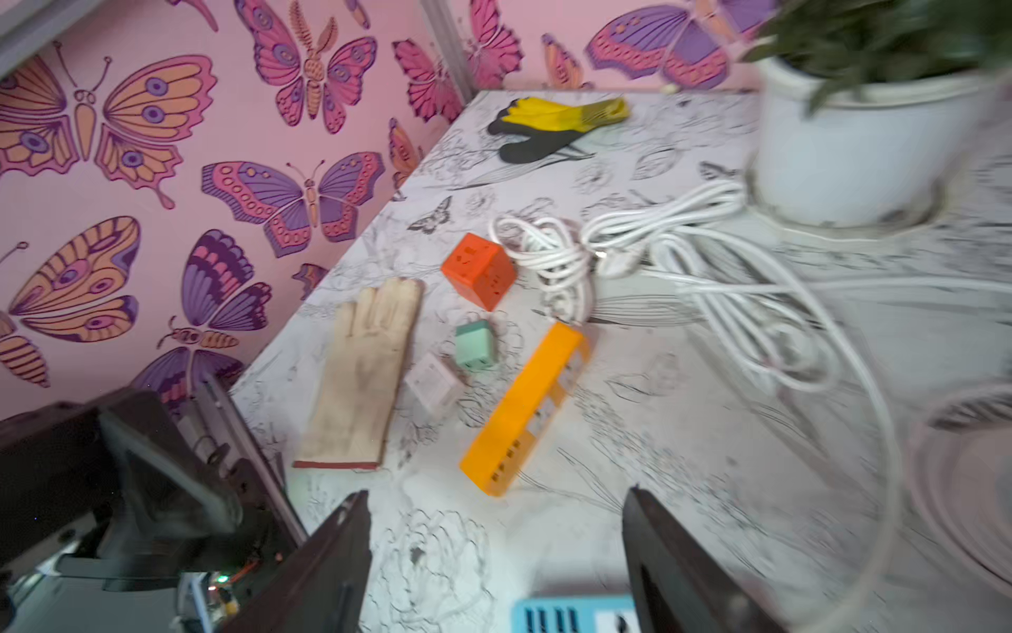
The green plug at 475,344 lies at a distance from the tabletop at 684,493 of about 233 mm.
The orange cube socket at 479,269 lies at a distance from the yellow power strip at 525,408 of about 162 mm.
For the yellow power strip at 525,408, the width is 51 mm.
Between the green plug at 475,344 and the tabletop at 684,493, the nearer to the camera turns out to be the tabletop.
The real width of the green plug at 475,344 is roughly 49 mm.
